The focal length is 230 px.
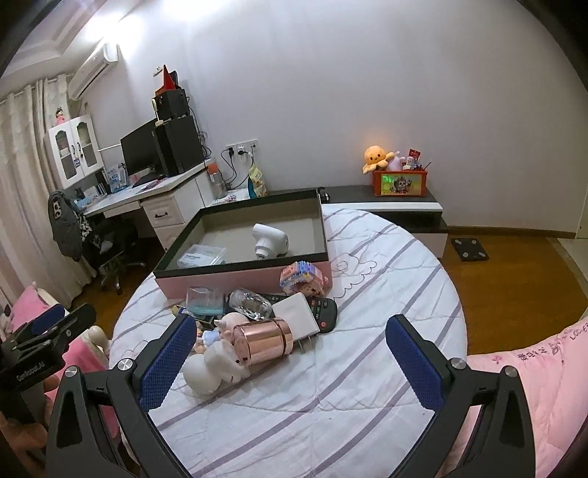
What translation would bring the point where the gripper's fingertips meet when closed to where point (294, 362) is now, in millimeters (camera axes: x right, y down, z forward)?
(5, 82, 95)

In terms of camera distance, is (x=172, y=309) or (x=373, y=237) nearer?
(x=172, y=309)

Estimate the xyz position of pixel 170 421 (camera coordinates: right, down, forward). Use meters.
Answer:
(-0.130, 0.184, 0.170)

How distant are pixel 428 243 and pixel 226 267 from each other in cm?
120.7

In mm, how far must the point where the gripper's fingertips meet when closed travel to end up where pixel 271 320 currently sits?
111

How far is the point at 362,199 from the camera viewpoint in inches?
47.81

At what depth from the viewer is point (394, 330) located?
98 mm

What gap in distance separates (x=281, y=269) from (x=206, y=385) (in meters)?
0.170

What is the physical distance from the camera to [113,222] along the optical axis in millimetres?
1510

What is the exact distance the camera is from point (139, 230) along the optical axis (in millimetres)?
2107

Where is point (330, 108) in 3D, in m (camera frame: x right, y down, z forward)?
(0.252, -0.874, 1.163)

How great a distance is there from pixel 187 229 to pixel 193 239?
0.025 meters

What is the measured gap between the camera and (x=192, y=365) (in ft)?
0.652

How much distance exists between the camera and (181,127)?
1182 mm

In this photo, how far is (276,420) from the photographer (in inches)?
6.74

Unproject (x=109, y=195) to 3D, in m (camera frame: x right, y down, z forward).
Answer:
(-1.906, -0.604, 1.782)

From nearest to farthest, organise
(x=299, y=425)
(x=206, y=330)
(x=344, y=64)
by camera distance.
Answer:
(x=299, y=425)
(x=206, y=330)
(x=344, y=64)

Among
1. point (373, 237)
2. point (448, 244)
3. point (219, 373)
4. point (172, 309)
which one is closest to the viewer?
point (219, 373)

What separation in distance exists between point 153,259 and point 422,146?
2.397m

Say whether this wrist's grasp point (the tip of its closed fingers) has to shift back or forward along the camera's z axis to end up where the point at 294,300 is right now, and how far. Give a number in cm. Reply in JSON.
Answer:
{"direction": "forward", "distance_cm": 12.4}

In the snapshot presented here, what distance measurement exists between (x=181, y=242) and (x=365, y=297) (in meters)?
0.347

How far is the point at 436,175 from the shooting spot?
1228 mm

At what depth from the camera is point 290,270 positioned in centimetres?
27.6

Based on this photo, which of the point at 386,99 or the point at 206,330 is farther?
the point at 386,99

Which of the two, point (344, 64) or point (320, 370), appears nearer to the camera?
point (320, 370)

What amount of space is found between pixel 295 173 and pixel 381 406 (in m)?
1.465

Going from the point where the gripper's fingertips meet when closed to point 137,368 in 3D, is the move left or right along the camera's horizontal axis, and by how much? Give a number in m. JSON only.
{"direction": "left", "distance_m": 0.056}
